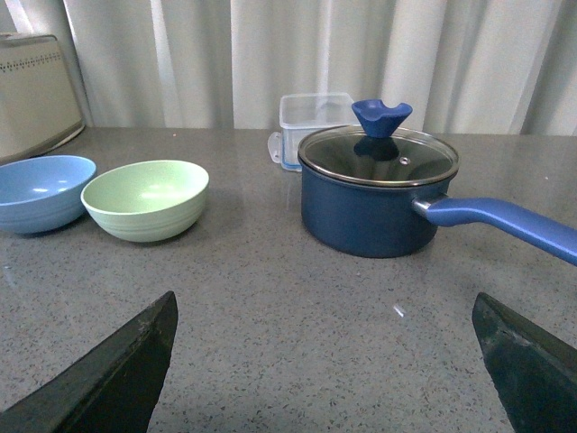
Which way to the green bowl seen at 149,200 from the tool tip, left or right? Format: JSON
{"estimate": "left"}
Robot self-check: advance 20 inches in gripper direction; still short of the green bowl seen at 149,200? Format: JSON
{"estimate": false}
